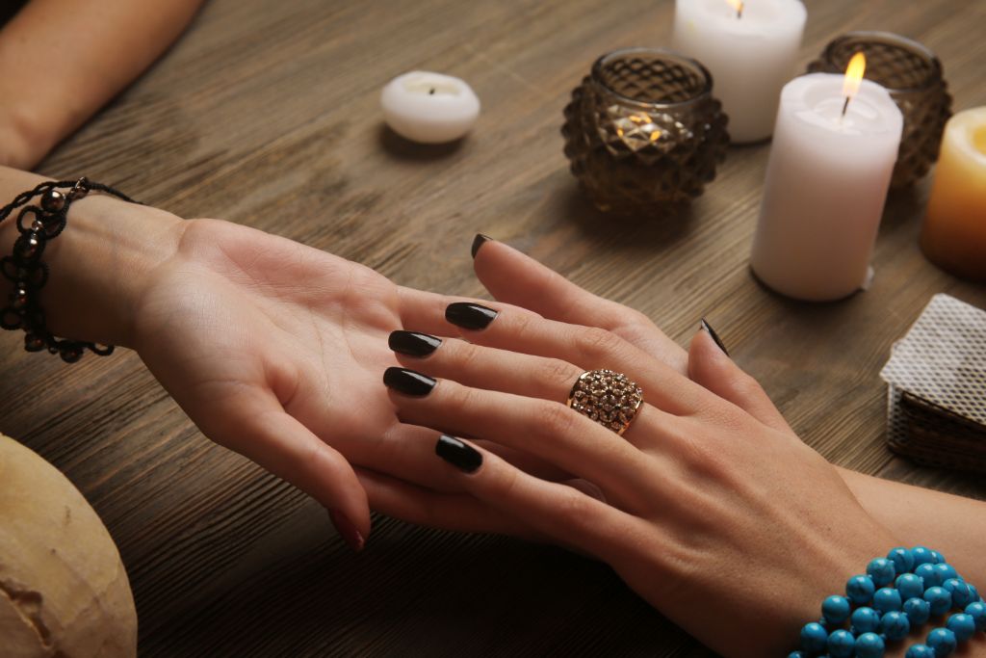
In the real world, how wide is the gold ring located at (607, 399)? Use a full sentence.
In reality, the gold ring located at (607, 399) is 0.9 in wide.
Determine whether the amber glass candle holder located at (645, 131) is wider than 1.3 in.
Yep
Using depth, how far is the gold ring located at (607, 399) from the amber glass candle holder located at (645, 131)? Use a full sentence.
The straight-line distance between the gold ring located at (607, 399) and the amber glass candle holder located at (645, 131) is 6.0 in.
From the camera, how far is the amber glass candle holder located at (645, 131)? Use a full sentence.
The camera is separated from the amber glass candle holder located at (645, 131) by 23.3 in.
